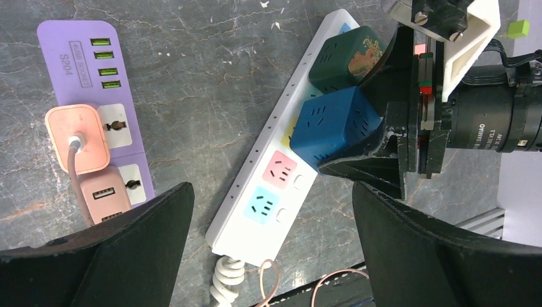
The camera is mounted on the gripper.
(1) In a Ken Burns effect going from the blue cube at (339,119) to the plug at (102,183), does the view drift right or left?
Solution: left
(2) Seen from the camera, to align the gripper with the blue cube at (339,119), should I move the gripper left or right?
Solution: right
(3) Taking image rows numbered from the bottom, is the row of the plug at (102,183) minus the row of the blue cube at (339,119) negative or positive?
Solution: negative
